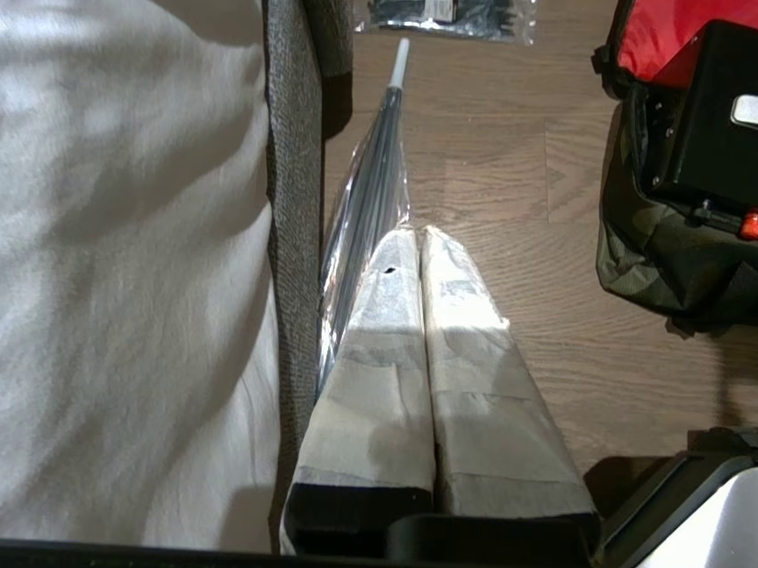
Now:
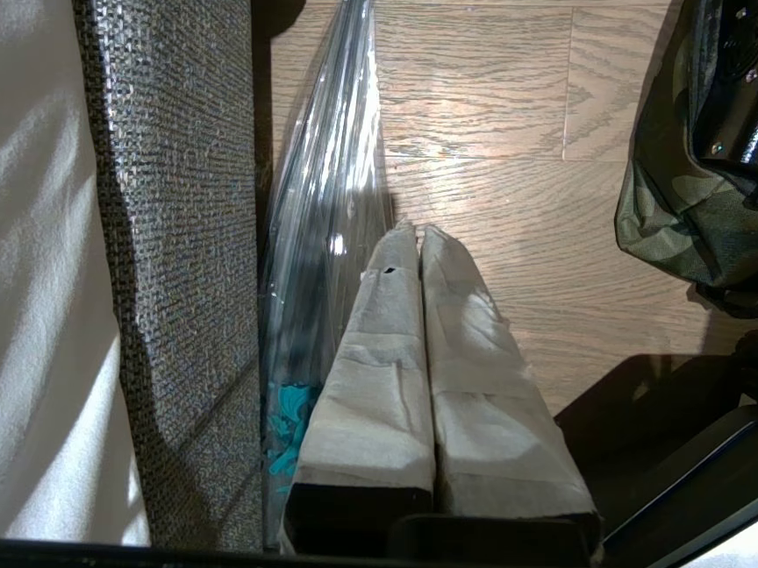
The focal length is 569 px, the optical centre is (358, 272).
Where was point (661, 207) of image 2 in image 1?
[629, 248]
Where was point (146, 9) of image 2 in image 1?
[291, 41]
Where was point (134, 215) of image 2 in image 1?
[277, 144]
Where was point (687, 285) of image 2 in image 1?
[664, 319]
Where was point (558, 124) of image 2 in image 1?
[542, 196]
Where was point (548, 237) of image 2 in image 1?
[545, 281]
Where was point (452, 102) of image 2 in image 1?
[461, 181]
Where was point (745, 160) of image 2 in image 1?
[676, 181]
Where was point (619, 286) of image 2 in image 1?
[608, 320]
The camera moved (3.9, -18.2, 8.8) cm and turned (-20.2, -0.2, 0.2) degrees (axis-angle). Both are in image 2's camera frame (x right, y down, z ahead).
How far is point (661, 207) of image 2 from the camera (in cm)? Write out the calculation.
In image 1: (629, 248)
Lens distortion: small
Corrected for the turn = (629, 248) rotated by (20.2, 0.2, -0.2) degrees = (654, 34)
Disparity in y = 34 - 207 = -173 px
Pixels from centre = 34 - 272 = -238 px
Depth = (focal length × move down - pixels from centre × move ahead) / disparity = (569 × (-18.2) - (-238) × 8.8) / (-173) = (-10355.8 - (-2094.4)) / (-173) = -8261.4 / (-173) = 47.8 cm
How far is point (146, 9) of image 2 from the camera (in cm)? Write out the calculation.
In image 1: (291, 41)
Lens distortion: small
Corrected for the turn = (291, 41) rotated by (20.2, 0.2, -0.2) degrees = (275, -245)
Disparity in y = -245 - 9 = -254 px
Pixels from centre = -245 - 272 = -517 px
Depth = (focal length × move down - pixels from centre × move ahead) / disparity = (569 × (-18.2) - (-517) × 8.8) / (-254) = (-10355.8 - (-4549.6)) / (-254) = -5806.2 / (-254) = 22.9 cm
